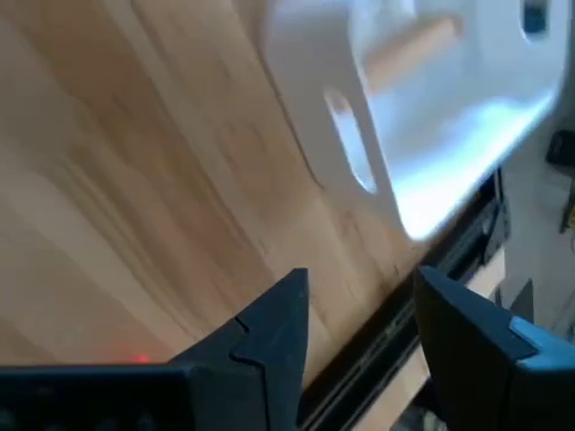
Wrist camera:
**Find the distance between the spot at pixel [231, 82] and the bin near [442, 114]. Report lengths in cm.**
18.7 cm

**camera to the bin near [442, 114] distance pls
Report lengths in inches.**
12.4 in

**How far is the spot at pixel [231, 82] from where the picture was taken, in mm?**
217 mm

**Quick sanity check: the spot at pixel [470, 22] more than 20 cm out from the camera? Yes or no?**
yes

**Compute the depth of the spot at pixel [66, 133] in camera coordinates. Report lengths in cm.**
18.0 cm

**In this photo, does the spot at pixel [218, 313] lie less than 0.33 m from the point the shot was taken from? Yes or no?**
yes

